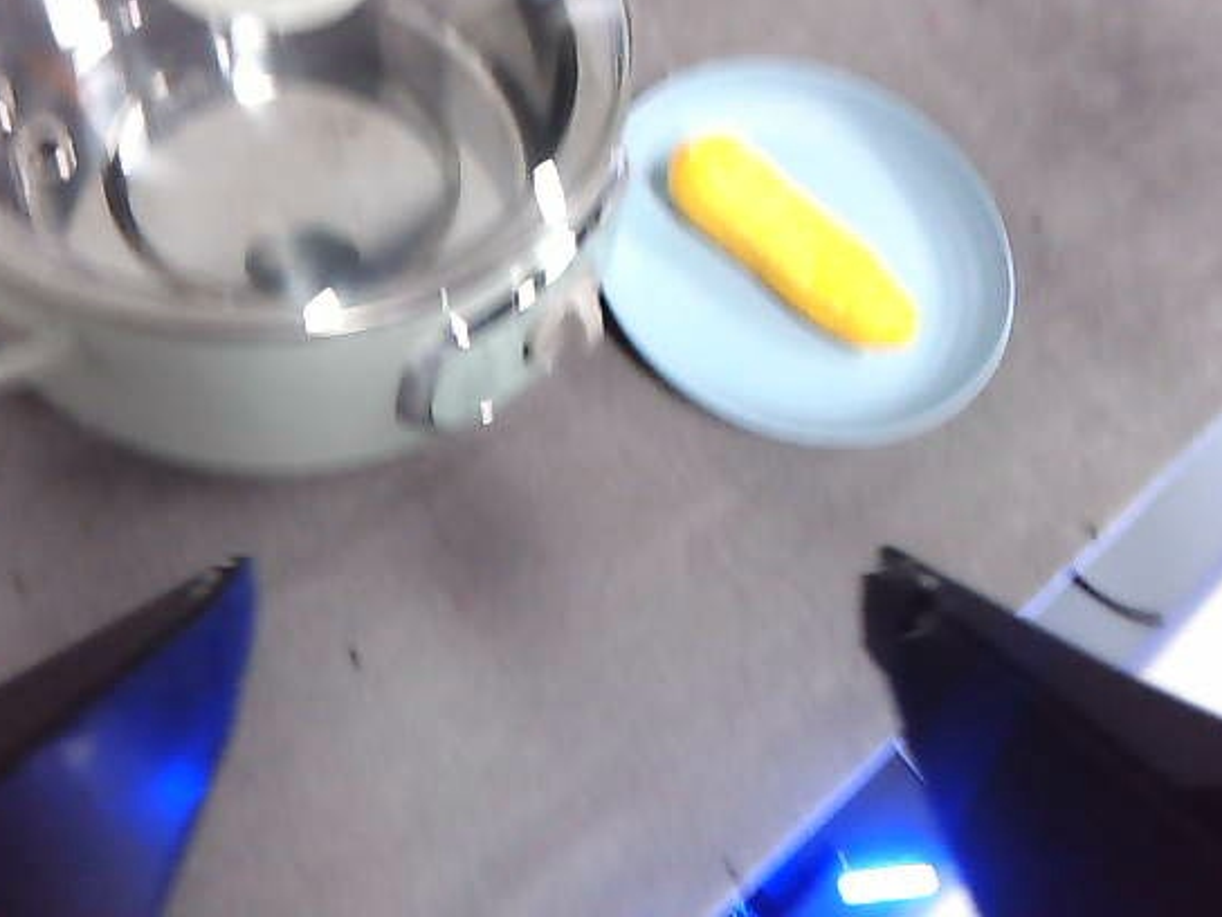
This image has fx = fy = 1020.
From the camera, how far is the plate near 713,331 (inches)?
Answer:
About 17.9 inches
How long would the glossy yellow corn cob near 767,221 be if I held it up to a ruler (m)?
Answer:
About 0.136 meters
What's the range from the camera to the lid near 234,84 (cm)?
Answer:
About 42.3 centimeters
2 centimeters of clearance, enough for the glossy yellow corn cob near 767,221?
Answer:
No
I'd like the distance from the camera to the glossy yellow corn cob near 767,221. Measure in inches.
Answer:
About 18.0 inches
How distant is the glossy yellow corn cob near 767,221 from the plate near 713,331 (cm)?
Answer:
About 5.5 centimeters
